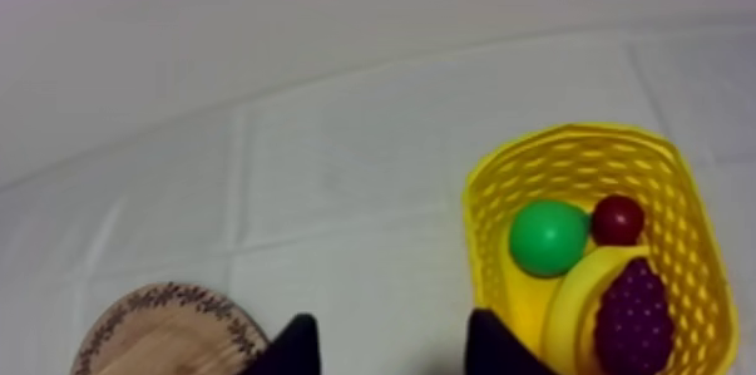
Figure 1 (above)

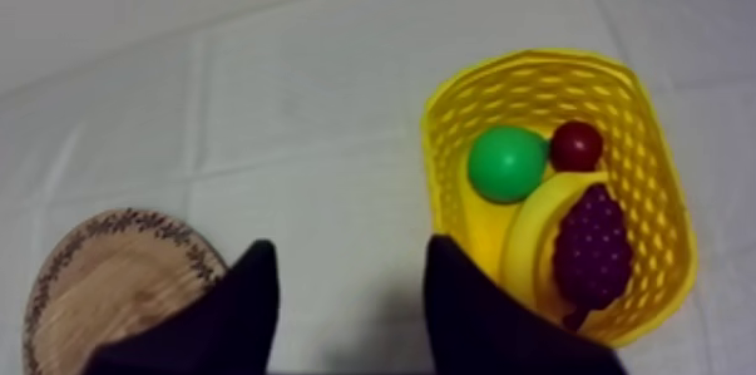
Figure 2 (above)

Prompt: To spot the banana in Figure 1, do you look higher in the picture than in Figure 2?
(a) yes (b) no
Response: b

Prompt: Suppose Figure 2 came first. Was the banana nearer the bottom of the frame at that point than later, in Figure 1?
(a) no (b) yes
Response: a

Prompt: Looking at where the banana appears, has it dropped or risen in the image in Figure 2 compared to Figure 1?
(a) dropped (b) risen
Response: b

